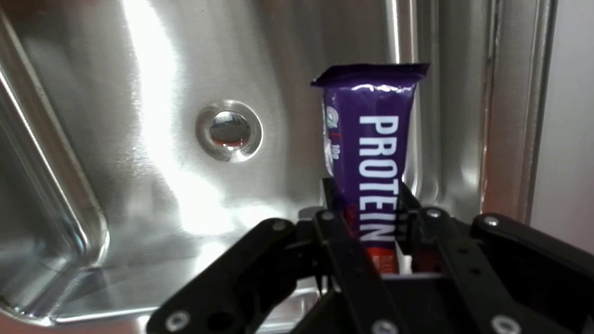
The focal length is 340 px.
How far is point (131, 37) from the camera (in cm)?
31.2
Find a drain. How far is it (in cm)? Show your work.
Position in the image: (228, 122)
Edge pixels: (196, 130), (261, 130)
Span in the image = 261 - 196 = 65 px
Actual span ≈ 6.9 cm
Distance from the camera = focal length × actual span / span in the image = 340 × 6.9 / 65 = 36.1 cm
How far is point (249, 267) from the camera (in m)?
0.10
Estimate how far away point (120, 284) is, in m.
0.34
